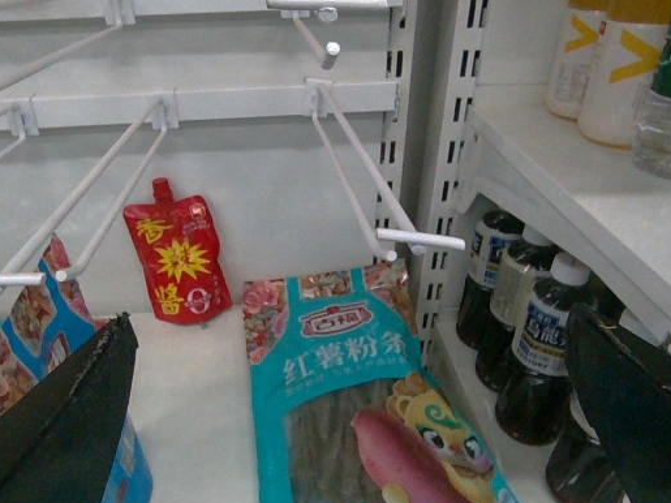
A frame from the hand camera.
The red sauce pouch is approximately 91 millimeters in width.
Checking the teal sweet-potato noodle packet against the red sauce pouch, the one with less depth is the teal sweet-potato noodle packet.
